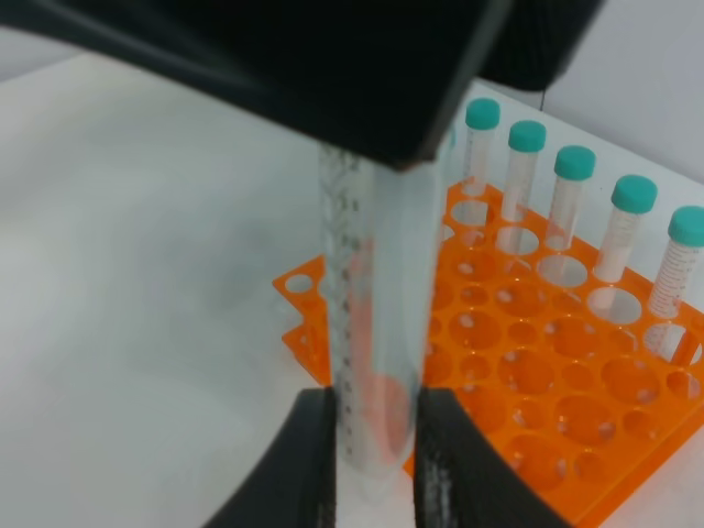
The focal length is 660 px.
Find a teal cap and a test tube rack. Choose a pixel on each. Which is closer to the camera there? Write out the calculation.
Teal cap: at (526, 138), depth ~ 39.3 cm
Test tube rack: at (568, 389), depth ~ 33.7 cm
Compare the depths: 33.7 < 39.3
Closer to the camera: test tube rack
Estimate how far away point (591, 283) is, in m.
0.390
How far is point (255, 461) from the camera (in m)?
0.371
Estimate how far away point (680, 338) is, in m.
0.372
